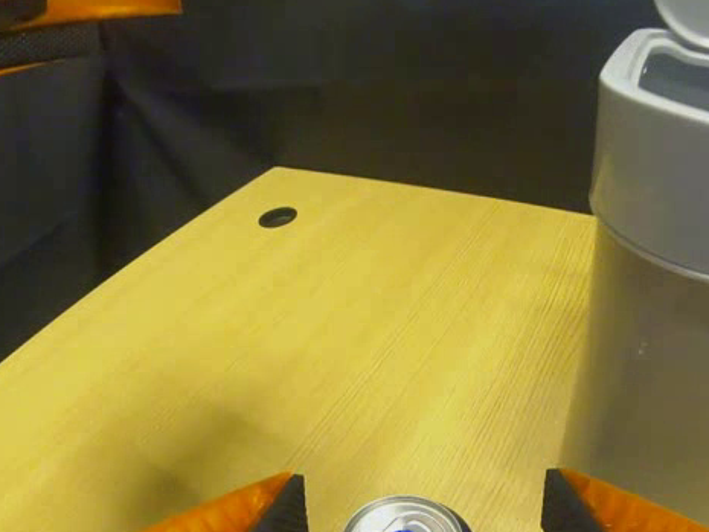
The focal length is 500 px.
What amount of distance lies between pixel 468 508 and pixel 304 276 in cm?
36.3

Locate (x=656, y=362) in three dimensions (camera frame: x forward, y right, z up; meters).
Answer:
(0.160, 0.112, -0.039)

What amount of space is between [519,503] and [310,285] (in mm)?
356

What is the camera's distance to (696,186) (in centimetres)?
11.0

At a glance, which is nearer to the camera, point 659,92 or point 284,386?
point 659,92

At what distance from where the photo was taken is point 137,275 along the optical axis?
2.219ft

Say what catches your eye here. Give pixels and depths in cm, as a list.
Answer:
- counter (298, 325): 51.3 cm

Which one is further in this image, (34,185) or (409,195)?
(34,185)

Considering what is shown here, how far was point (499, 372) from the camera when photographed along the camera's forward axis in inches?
15.90

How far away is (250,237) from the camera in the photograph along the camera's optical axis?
2.291ft

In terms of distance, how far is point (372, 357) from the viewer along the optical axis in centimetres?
45.2

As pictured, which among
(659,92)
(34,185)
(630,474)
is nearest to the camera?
(630,474)

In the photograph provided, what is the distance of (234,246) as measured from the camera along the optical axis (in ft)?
2.262

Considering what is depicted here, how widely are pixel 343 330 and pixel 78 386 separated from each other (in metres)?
0.310

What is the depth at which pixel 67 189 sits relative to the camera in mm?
957

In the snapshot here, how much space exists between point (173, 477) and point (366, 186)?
1.827 feet

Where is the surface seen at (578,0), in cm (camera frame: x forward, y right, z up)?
(40.6, 21.3, 31.2)

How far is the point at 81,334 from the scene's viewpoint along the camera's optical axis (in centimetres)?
57.1
